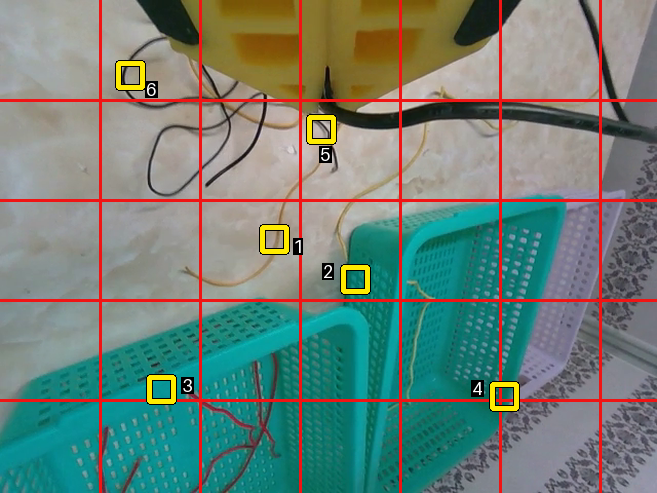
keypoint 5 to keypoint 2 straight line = 14.9 centimetres.
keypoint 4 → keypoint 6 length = 56.4 centimetres.
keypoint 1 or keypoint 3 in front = Keypoint 3.
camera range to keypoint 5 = 34.9 centimetres.
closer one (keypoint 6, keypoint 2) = Keypoint 6.
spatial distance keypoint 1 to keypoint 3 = 16.8 centimetres.
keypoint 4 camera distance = 54.5 centimetres.
